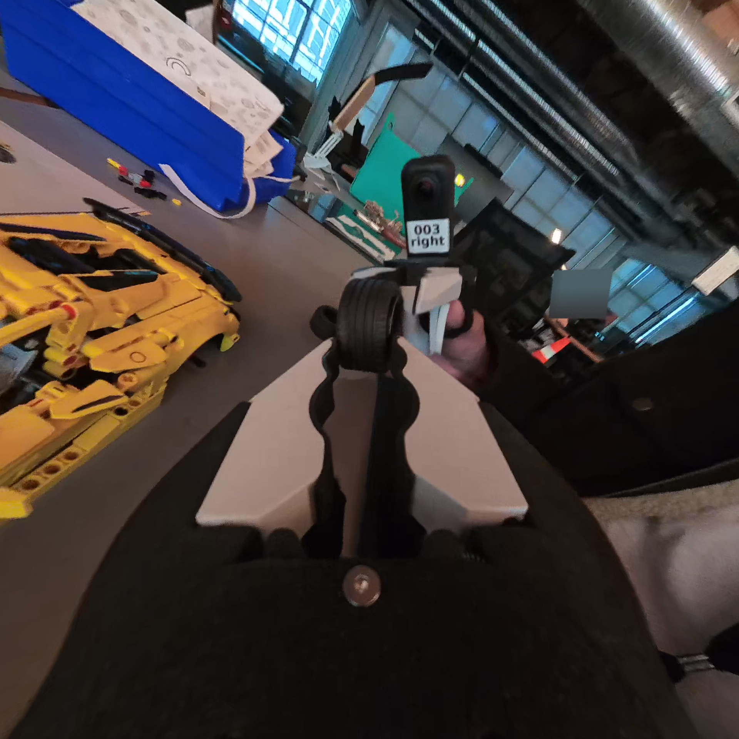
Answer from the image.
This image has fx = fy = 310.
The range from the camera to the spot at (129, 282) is 15.9 cm.
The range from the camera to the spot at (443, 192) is 26.5 cm.
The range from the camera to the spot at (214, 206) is 41.9 cm.
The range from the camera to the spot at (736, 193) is 393.7 cm.
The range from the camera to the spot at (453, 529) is 6.5 cm.
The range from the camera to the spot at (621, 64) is 361.4 cm.
